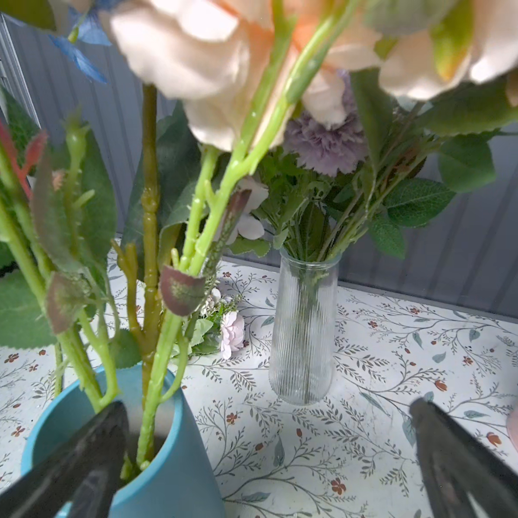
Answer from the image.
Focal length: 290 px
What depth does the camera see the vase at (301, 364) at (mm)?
Approx. 349 millimeters
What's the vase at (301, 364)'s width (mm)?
Approx. 74 millimeters
